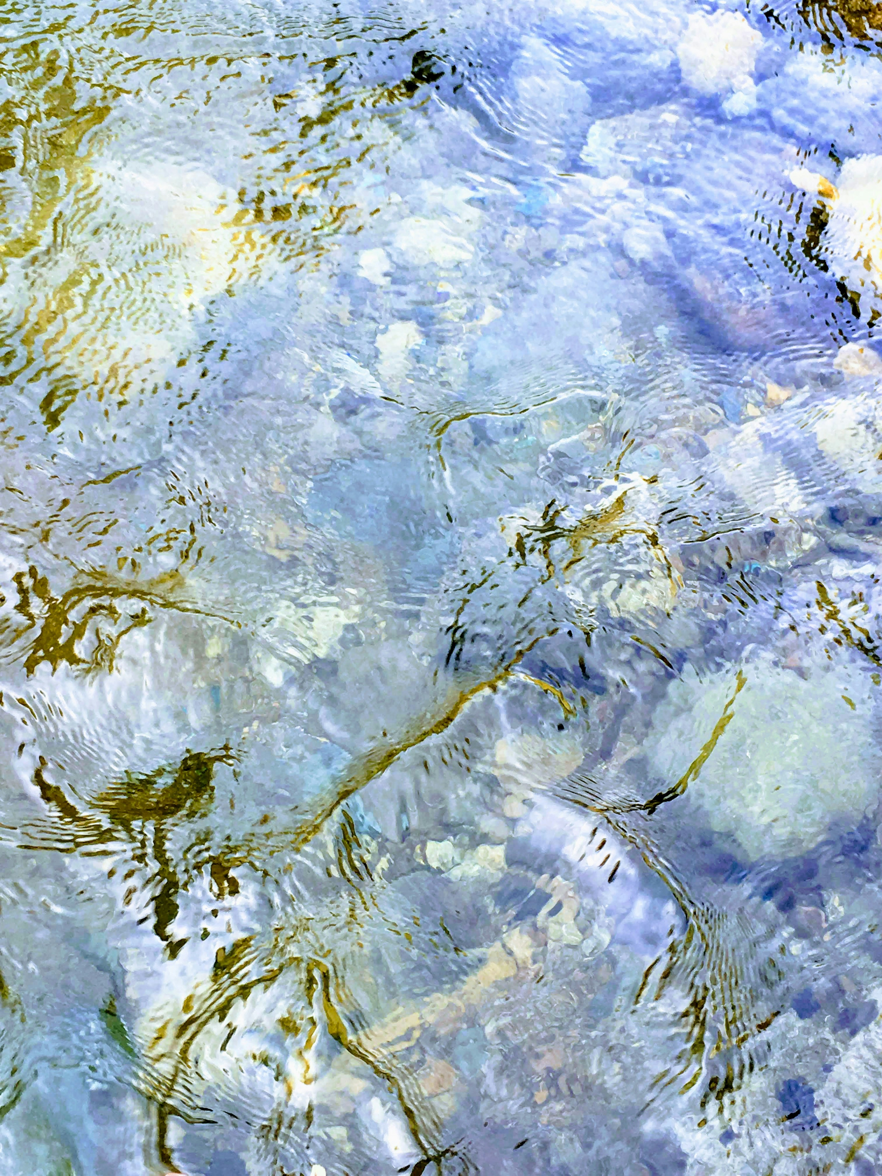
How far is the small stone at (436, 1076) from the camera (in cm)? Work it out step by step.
Edge pixels: (418, 1076), (458, 1077)
True size ~ 8.8 cm
Apparent size = sqrt((458 - 418)**2 + (1077 - 1076)**2) = 40 px
Focal length ~ 770 px
Depth = focal length * true size / apparent size = 770 * 8.8 / 40 = 169.4 cm
